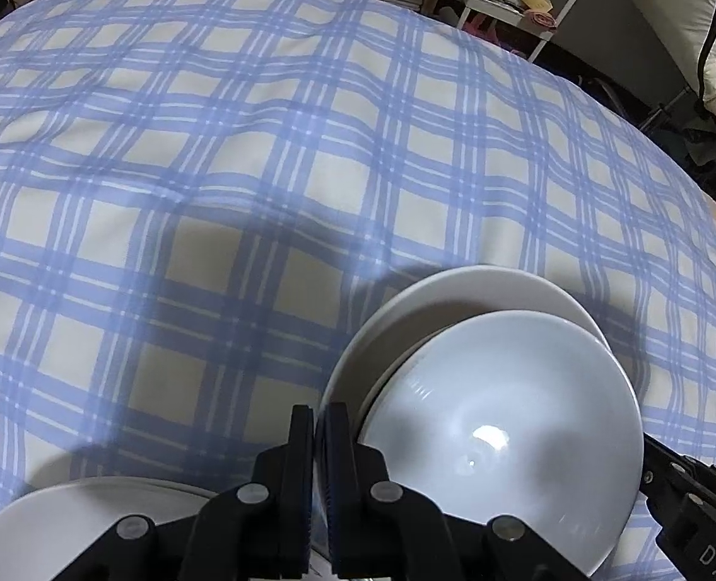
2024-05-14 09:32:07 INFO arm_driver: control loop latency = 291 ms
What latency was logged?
The logged control loop latency was 291 ms.
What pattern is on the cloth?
Blue and white checks
Please compare the top white bowl seen at (500, 431) and pixel (322, 235) and say which is nearer to the camera. Reply in plain English.
Pretty sure it's the top white bowl seen at (500, 431).
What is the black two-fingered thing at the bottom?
A robot gripper
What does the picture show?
A black robot gripper is over a table covered with a blue and white checked cloth, with white bowls and another white dish on it.
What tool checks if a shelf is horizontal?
A spirit level
